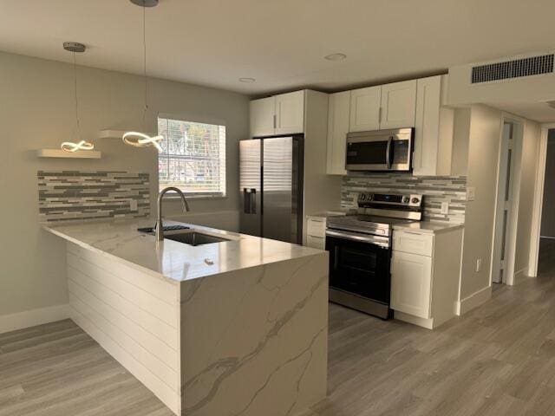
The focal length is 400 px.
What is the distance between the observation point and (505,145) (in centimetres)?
486

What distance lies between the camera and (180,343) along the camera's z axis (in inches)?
73.4

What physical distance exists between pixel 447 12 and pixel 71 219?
3391 millimetres

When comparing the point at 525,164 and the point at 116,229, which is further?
the point at 525,164

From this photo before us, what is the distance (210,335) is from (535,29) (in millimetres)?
2714

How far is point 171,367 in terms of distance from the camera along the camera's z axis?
6.59ft

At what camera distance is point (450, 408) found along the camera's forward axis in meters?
2.38

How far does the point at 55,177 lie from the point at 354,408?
10.0 ft

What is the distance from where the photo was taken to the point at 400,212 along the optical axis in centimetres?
420

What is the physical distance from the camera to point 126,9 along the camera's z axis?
2336mm

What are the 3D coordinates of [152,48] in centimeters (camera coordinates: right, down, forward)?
(-97, -123, 310)

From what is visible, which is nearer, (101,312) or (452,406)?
(452,406)

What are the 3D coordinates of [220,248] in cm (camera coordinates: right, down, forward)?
(-36, 26, 254)

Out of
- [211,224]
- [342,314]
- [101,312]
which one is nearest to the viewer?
[101,312]

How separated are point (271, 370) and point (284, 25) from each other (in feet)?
6.89

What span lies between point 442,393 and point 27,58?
13.3 ft

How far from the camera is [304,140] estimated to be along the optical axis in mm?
4273

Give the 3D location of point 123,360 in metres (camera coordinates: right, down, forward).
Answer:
(-1.04, 1.03, 2.71)

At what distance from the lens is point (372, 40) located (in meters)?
2.83

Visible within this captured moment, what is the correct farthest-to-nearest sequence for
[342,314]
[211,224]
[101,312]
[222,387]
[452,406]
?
[211,224] > [342,314] > [101,312] > [452,406] > [222,387]

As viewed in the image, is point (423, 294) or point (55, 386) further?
point (423, 294)

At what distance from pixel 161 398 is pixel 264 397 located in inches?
22.2

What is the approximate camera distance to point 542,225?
8266 millimetres
